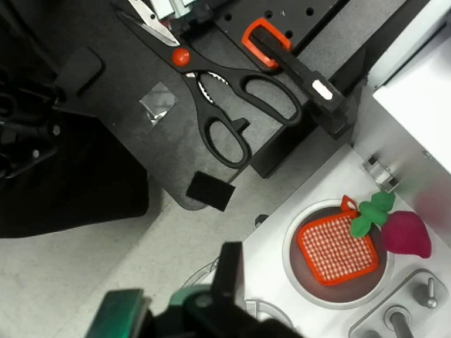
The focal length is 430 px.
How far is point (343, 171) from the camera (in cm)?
62.3
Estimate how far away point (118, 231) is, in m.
1.132
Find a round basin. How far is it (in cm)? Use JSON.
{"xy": [342, 295], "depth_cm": 63.5}
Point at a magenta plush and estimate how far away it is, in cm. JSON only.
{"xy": [406, 234], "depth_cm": 59.1}
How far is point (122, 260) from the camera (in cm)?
114.1
